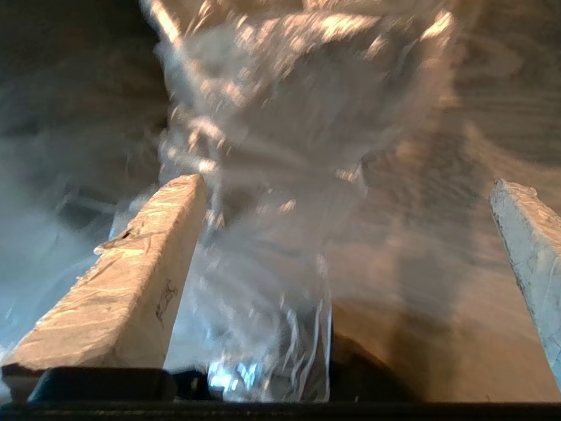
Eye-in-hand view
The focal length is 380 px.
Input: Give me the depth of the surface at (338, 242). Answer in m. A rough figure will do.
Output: 0.56
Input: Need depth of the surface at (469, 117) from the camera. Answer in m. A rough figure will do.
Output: 0.38
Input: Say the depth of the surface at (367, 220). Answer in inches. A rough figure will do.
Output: 20
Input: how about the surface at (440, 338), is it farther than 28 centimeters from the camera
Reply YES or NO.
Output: YES.
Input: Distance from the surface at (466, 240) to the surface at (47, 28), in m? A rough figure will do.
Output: 0.45
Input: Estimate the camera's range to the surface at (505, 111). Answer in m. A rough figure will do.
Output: 0.36
